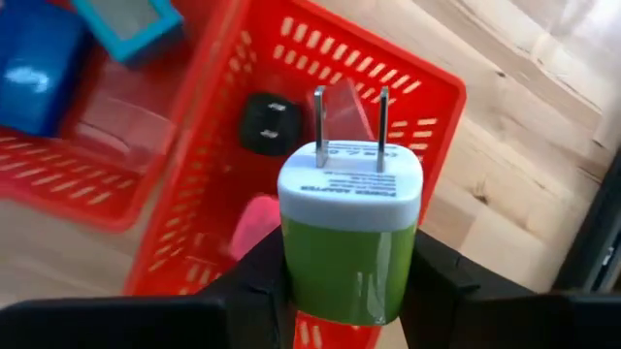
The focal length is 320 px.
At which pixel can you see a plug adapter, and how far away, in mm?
(349,237), 65 mm

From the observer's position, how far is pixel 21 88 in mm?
149

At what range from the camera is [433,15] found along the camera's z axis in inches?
8.20

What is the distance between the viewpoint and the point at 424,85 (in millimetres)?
155

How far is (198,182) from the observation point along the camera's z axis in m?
0.163

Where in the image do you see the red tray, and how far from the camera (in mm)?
[218, 184], 181 mm

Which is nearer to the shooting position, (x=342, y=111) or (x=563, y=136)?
(x=342, y=111)

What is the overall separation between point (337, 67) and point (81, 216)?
5.27 inches

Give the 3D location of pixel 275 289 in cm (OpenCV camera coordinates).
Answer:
(-0.8, 2.2, 6.1)

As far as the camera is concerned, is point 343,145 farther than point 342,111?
No

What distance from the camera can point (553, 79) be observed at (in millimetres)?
229

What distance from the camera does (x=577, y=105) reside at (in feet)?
0.767

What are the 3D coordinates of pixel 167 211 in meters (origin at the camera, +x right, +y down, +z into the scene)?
(-0.064, 0.016, 0.134)

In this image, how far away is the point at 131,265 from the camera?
6.99 inches

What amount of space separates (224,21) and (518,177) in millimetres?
224

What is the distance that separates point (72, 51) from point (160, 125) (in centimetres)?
5.3

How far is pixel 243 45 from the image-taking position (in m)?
0.142

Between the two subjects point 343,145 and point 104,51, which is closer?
point 343,145

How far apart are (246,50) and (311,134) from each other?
2.04 inches

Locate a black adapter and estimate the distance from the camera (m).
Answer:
[264,123], 0.156 m
